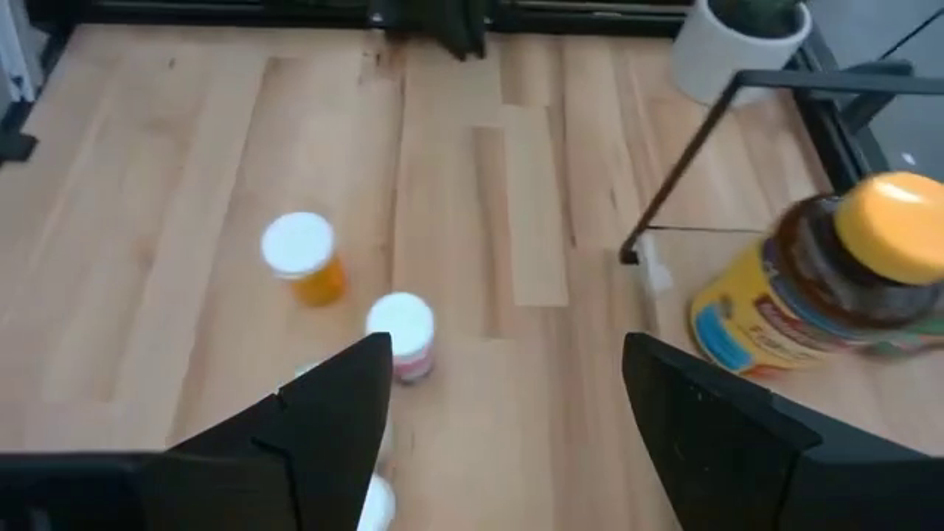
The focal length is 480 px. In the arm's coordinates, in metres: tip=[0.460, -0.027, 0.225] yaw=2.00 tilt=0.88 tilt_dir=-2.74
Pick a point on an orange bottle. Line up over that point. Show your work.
Orange bottle: at (300, 255)
Going straight down, the gripper lands at: (473, 473)
Offset right in the image ≈ -0.112 m
Offset up in the image ≈ 0.117 m
Image right, in the arm's axes = (cos(yaw), sin(yaw)) = (cos(2.00), sin(2.00)) = (-0.416, 0.909)
Image up, in the arm's axes = (-sin(yaw), cos(yaw)) = (-0.909, -0.416)
Move = offset right * image right + offset up * image up = -0.112 * (-0.416, 0.909) + 0.117 * (-0.909, -0.416) = (-0.060, -0.150) m
New position = tip + move = (0.460, -0.027) + (-0.060, -0.150) = (0.400, -0.177) m
Distance to move = sqrt((-0.060)^2 + (-0.150)^2) = 0.162 m
Lined up to begin with (within 0.02 m)? 0.162 >= 0.02, so no
